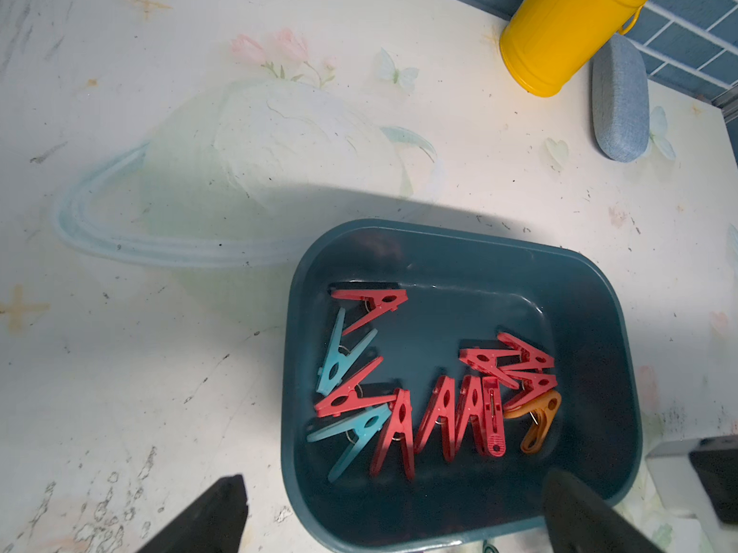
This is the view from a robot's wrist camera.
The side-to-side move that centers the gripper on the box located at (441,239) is 3.0 centimeters to the right.
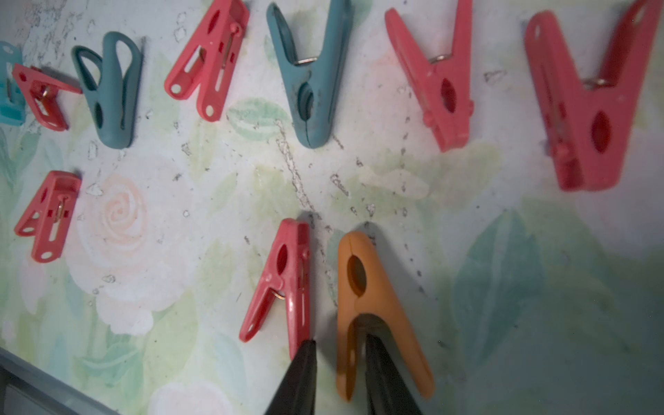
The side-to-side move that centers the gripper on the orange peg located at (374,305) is 1.3 centimeters to the right.
